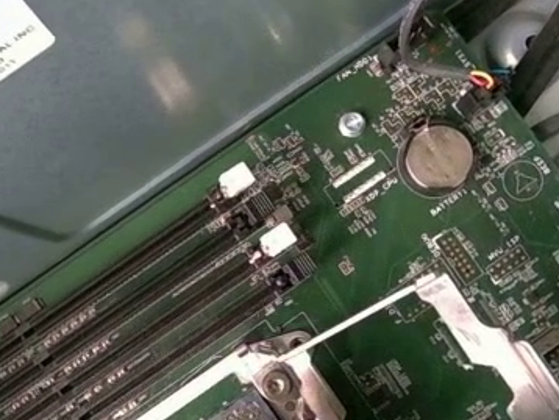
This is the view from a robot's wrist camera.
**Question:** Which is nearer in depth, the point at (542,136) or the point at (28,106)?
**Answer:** The point at (28,106)

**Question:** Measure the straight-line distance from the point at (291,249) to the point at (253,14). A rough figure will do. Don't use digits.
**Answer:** Seventy-seven millimetres

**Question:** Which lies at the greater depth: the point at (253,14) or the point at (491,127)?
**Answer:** The point at (491,127)

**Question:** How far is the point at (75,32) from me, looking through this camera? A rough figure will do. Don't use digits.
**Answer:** Ninety-three millimetres

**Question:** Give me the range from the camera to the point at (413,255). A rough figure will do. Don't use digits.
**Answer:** One hundred eighty-nine millimetres

